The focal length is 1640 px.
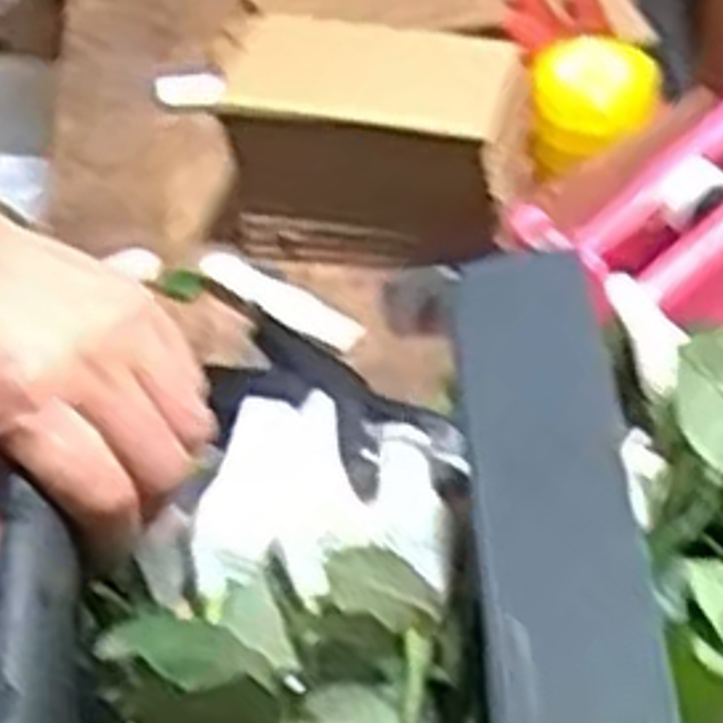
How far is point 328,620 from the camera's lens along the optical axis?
22.76 inches

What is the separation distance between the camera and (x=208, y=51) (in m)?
1.058

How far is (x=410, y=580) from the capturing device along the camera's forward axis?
0.580 metres

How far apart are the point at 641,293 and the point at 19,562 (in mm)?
336

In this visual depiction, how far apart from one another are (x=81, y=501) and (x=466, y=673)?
14.1 centimetres

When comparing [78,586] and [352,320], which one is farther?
[352,320]

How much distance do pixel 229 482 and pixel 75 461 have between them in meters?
0.091

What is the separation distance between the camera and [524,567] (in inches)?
20.47

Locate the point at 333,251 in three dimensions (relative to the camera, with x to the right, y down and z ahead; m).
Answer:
(-0.014, -0.058, 0.895)

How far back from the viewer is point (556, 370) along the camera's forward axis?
0.565 meters

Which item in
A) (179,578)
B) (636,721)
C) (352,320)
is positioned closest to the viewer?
(636,721)

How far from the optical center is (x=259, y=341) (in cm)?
85.3

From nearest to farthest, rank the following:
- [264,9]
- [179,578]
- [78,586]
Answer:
[78,586] → [179,578] → [264,9]

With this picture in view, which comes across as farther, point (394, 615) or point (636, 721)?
point (394, 615)

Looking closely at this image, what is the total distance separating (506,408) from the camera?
1.871 ft

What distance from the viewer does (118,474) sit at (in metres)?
0.565

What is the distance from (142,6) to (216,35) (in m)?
0.082

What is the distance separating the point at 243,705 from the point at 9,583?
8.3cm

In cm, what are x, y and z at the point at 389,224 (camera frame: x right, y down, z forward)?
(1.5, -7.1, 87.9)

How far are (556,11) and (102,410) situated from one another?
0.582m

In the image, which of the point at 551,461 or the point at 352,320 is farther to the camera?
the point at 352,320

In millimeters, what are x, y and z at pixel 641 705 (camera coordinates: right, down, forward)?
(79, 97, 454)

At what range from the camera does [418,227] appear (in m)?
0.875
